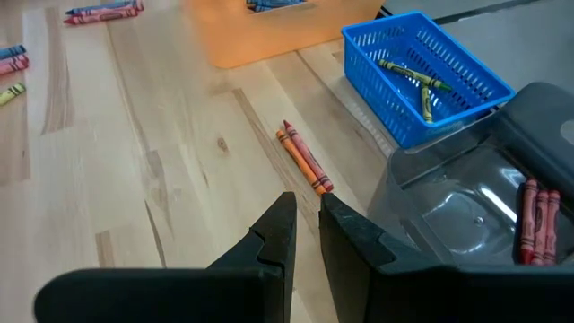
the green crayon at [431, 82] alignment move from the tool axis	right by 15.8 cm, up by 2.1 cm
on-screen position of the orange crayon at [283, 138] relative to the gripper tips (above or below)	above
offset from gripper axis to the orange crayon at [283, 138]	left by 1.3 cm, down by 2.9 cm
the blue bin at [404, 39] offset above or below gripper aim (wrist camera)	up by 6.7 cm
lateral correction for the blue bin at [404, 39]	right
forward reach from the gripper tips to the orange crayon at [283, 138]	18.8 cm
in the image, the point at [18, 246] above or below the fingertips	below
